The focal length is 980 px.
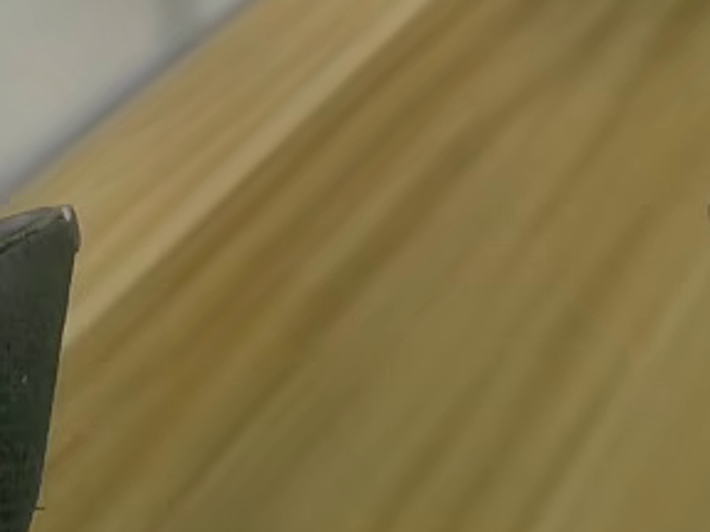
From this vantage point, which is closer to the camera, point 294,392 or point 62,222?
point 62,222

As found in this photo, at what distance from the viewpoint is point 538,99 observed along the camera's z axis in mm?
368

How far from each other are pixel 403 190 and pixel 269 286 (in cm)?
6.0

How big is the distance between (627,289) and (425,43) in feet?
0.41

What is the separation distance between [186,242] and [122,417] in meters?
0.06

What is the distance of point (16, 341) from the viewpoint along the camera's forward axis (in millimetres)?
85

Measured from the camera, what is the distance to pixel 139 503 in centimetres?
27.8

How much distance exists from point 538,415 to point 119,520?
0.415 feet

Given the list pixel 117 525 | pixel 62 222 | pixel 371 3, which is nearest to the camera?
pixel 62 222

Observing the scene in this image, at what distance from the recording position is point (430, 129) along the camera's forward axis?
35.7 cm

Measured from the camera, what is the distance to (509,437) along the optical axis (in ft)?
0.98

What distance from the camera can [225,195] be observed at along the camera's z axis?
334 millimetres

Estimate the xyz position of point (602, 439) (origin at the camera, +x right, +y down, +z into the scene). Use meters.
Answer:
(0.074, 0.051, 0.301)

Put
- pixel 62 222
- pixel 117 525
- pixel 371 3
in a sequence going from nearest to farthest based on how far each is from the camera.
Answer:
pixel 62 222 → pixel 117 525 → pixel 371 3

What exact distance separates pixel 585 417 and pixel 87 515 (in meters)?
0.15

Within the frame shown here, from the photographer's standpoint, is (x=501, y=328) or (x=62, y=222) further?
(x=501, y=328)

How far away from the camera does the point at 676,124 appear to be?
0.37 metres

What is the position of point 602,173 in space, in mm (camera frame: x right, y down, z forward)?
(89, -34, 352)

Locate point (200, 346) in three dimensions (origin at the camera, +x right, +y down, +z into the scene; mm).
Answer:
(-48, 24, 305)

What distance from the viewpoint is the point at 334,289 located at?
319 mm

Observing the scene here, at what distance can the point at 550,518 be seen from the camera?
0.942 feet

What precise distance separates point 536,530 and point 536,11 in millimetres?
211

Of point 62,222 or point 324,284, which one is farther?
point 324,284
